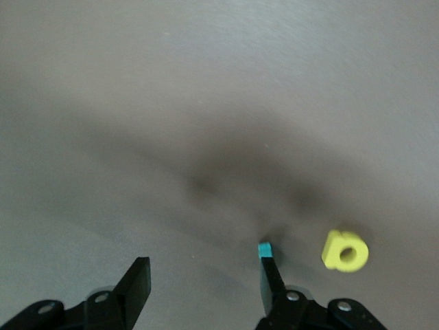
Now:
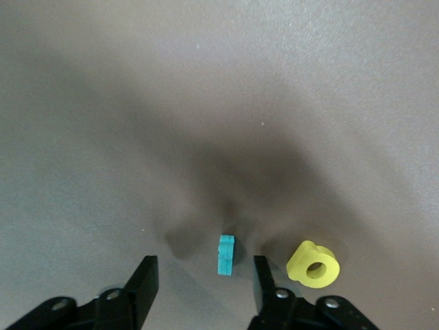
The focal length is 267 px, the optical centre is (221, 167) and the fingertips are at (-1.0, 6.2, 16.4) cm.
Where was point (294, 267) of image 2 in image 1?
[328, 256]
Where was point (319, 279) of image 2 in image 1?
[352, 263]
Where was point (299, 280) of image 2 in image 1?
[335, 267]
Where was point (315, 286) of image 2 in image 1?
[351, 270]
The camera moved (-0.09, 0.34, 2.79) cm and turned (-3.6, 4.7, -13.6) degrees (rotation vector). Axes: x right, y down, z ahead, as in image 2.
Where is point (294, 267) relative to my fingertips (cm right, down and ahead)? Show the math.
Same point in image 1: (328, 256)
Lens distortion: small
With the camera's turn undone = (328, 256) rotated by (3.6, -4.7, 13.6) degrees = (281, 255)
Parallax in x = 281 − 294 = -13 px
Pixels from centre = 281 − 221 = 60 px
Depth = (focal length × move right − pixels from centre × move ahead) / parallax = (267 × (-0.09) − 60 × 2.79) / (-13) = (-24.03 − 167.4) / (-13) = -191.43 / (-13) = 14.7 cm
Right of the camera = (x − centre x) × depth / focal length = (294 − 221) × 14.7 / 267 = 4.0 cm
Down from the camera = (y − centre y) × depth / focal length = (267 − 167) × 14.7 / 267 = 5.5 cm
From the fingertips = (right, down, depth) − fingertips = (4.0, 5.5, 14.7) − (-1.0, 6.2, 16.4) = (5.0, -0.7, -1.7) cm
Between the fingers? no
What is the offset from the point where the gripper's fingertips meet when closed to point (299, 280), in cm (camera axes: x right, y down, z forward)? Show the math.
Same point in image 1: (335, 267)
Lens distortion: small
With the camera's turn undone = (335, 267) rotated by (3.6, -4.7, 13.6) degrees = (285, 266)
Parallax in x = 285 − 299 = -14 px
Pixels from centre = 285 − 221 = 64 px
Depth = (focal length × move right − pixels from centre × move ahead) / parallax = (267 × (-0.09) − 64 × 2.79) / (-14) = (-24.03 − 178.56) / (-14) = -202.59 / (-14) = 14.5 cm
Right of the camera = (x − centre x) × depth / focal length = (299 − 221) × 14.5 / 267 = 4.2 cm
Down from the camera = (y − centre y) × depth / focal length = (280 − 167) × 14.5 / 267 = 6.1 cm
From the fingertips = (right, down, depth) − fingertips = (4.2, 6.1, 14.5) − (-1.0, 6.2, 16.4) = (5.2, -0.1, -1.9) cm
Between the fingers? no
